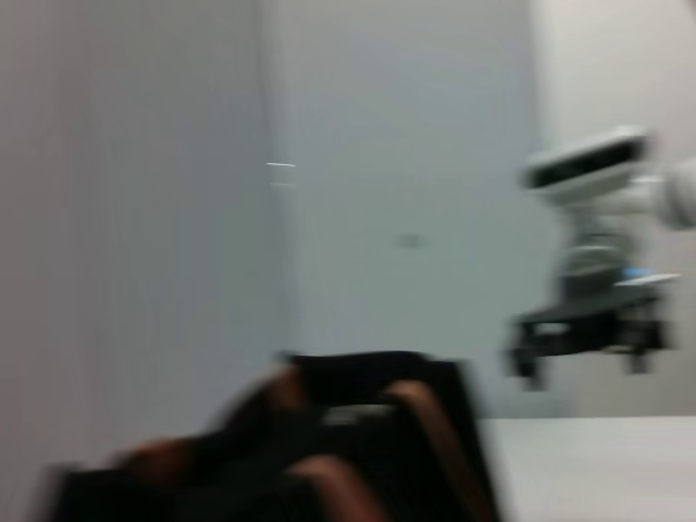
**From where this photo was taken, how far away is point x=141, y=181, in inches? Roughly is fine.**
approximately 28 inches

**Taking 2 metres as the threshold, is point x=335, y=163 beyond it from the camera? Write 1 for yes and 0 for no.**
0

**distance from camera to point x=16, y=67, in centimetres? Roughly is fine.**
approximately 55 centimetres

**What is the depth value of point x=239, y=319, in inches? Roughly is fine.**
approximately 36 inches

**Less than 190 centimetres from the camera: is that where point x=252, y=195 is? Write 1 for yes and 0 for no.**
1

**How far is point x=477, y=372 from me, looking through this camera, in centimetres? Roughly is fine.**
approximately 114 centimetres

